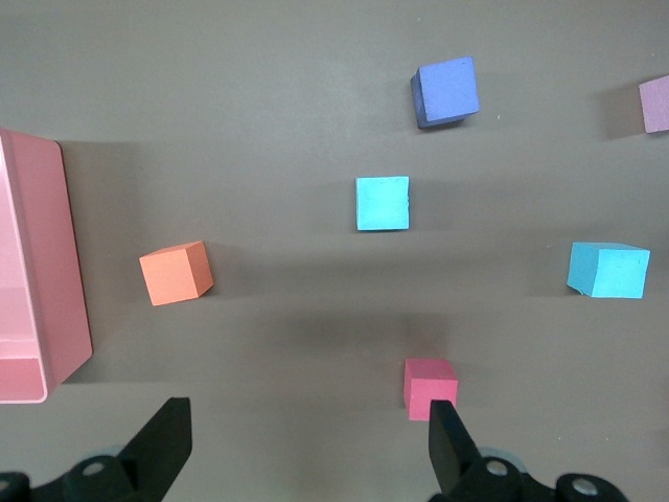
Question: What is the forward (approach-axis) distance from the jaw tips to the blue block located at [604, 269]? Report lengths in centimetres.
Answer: Approximately 31.1 cm.

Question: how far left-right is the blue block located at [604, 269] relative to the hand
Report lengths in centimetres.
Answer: 32.3 cm to the right.

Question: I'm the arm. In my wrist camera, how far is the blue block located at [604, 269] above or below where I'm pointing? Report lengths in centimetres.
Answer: 1.9 cm up.

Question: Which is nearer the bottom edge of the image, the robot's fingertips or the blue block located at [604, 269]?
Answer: The robot's fingertips.

